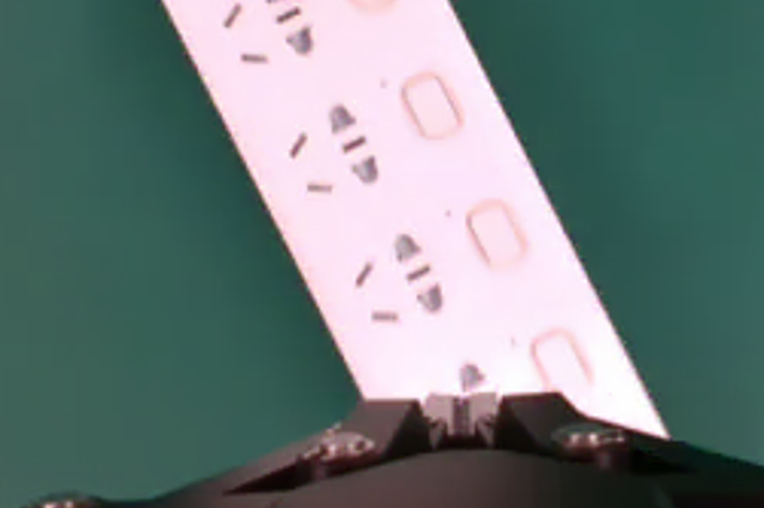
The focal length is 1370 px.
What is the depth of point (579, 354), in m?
0.401
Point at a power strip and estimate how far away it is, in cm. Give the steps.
Position in the image: (327, 44)
Edge pixels: (289, 245), (512, 132)
Apparent size = sqrt((512 - 289)^2 + (245 - 132)^2) = 250 px
Actual size ≈ 7.2 cm
Distance from the camera = focal length * actual size / apparent size = 1370 * 7.2 / 250 = 39.5 cm
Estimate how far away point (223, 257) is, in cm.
42.3
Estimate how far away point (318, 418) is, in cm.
42.4
